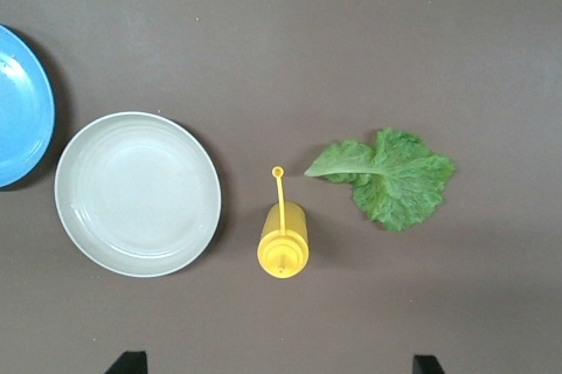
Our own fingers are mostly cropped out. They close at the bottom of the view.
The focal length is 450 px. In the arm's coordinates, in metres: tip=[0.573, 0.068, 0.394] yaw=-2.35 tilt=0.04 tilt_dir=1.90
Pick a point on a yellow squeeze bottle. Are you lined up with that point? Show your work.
Yellow squeeze bottle: at (283, 244)
Spot straight below the gripper: (308, 199)
Offset right in the image ≈ -0.019 m
Offset up in the image ≈ -0.019 m
Image right, in the arm's axes = (cos(yaw), sin(yaw)) = (cos(-2.35), sin(-2.35)) = (-0.703, -0.711)
Image up, in the arm's axes = (-sin(yaw), cos(yaw)) = (0.711, -0.703)
Move = offset right · image right + offset up · image up = -0.019 · (-0.703, -0.711) + (-0.019) · (0.711, -0.703) = (0.000, 0.027) m
Target = tip + move = (0.573, 0.068) + (0.000, 0.027) = (0.573, 0.095) m
Distance to move = √(0.000² + 0.027²) = 0.027 m
Lined up (within 0.02 m)? 0.027 ≥ 0.02, so no
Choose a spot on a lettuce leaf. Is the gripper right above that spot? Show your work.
Lettuce leaf: at (397, 178)
Spot straight below the gripper: (308, 199)
Offset right in the image ≈ 0.106 m
Offset up in the image ≈ 0.026 m
Image right, in the arm's axes = (cos(yaw), sin(yaw)) = (cos(-2.35), sin(-2.35)) = (-0.703, -0.711)
Image up, in the arm's axes = (-sin(yaw), cos(yaw)) = (0.711, -0.703)
Move = offset right · image right + offset up · image up = 0.106 · (-0.703, -0.711) + 0.026 · (0.711, -0.703) = (-0.056, -0.094) m
Target = tip + move = (0.573, 0.068) + (-0.056, -0.094) = (0.517, -0.026) m
Distance to move = √((-0.056)² + (-0.094)²) = 0.109 m
Lined up (within 0.02 m)? 0.109 ≥ 0.02, so no
